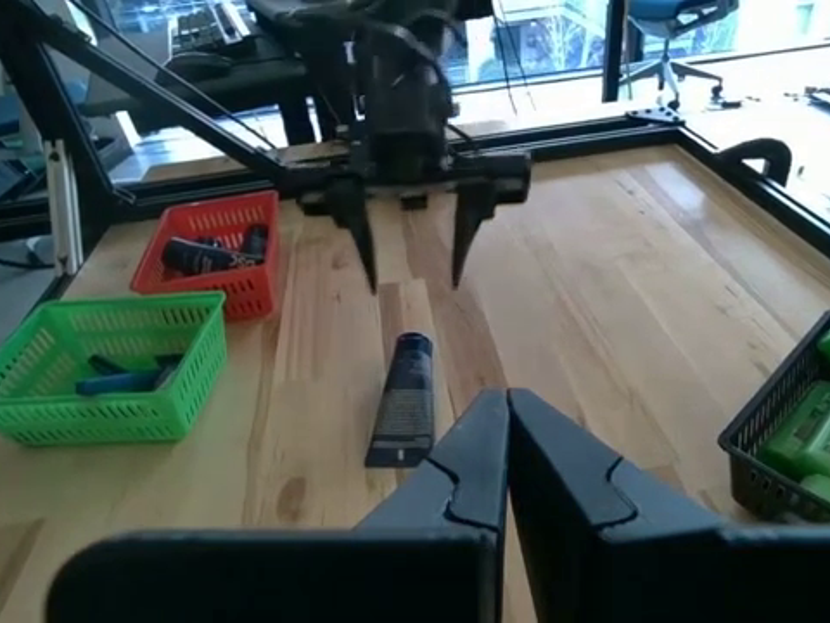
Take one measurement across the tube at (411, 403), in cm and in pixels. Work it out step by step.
Physical size ≈ 4.0 cm
Edge pixels: (380, 396), (434, 409)
Size in the image = √((434 − 380)² + (409 − 396)²) = 56 px
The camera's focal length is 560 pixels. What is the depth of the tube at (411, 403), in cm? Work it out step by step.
Depth = focal length × physical size ÷ size in the image = 560 × 4.0 ÷ 56 = 40.0 cm
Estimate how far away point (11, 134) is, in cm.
218.9
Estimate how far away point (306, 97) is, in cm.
99.7
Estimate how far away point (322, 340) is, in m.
0.468
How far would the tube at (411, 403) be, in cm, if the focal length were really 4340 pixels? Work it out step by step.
Depth = focal length × physical size ÷ size in the image = 4340 × 4.0 ÷ 56 = 310.0 cm
